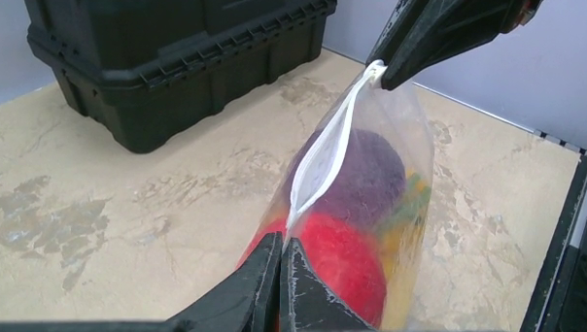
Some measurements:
1. The surface at (374, 130) — depth? Reply in plain English.
The surface at (374, 130) has a depth from the camera of 0.250 meters.
2. Depth order question: does the surface at (518, 156) come after the surface at (463, 214) going away from the camera? True or false?
True
3. From where this photo was taken, how far away is the surface at (585, 164)? Reply in plain English.
In camera coordinates, the surface at (585, 164) has a depth of 0.584 meters.
4. Need depth of the surface at (489, 36) from the camera. Reply in plain English.
The distance from the camera to the surface at (489, 36) is 0.246 meters.
5. distance from camera to the surface at (34, 272)? Reply in plain English.
The scene depth at the surface at (34, 272) is 0.408 meters.
